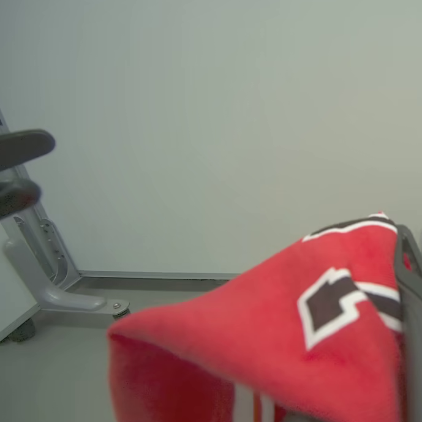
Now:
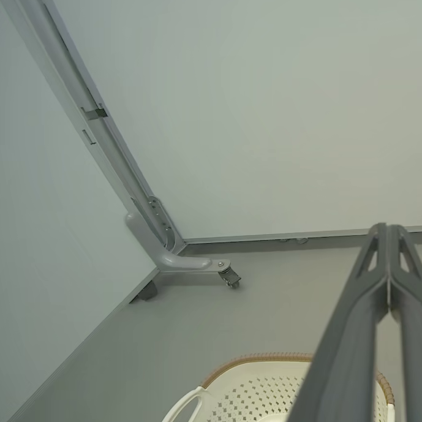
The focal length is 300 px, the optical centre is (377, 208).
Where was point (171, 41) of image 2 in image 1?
[91, 56]
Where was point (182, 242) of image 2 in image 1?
[76, 274]
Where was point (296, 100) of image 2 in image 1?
[227, 135]
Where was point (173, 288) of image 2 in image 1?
[54, 328]
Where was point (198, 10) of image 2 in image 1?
[126, 29]
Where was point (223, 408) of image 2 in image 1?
out of view
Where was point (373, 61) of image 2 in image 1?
[312, 108]
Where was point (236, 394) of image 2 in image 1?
out of view
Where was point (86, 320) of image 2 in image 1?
out of view
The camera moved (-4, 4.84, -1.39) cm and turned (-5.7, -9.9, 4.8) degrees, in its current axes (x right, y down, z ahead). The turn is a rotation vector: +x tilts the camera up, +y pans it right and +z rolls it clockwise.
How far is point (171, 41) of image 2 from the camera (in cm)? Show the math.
Match in image 1: (91, 56)
Lens distortion: too large to triangulate
Estimated depth ~ 63.6 cm
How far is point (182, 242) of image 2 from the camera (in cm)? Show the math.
Match in image 1: (76, 274)
Lens distortion: too large to triangulate
Estimated depth ~ 93.6 cm
